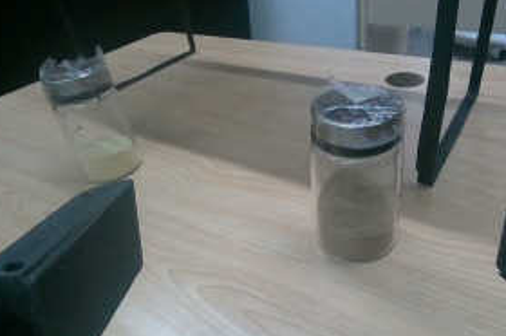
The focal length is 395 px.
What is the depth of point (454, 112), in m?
0.467
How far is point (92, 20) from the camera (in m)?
1.272
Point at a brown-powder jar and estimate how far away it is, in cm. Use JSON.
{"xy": [355, 178], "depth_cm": 25.2}
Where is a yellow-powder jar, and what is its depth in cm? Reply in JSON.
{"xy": [89, 118], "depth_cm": 38.0}
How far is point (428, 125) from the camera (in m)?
0.312
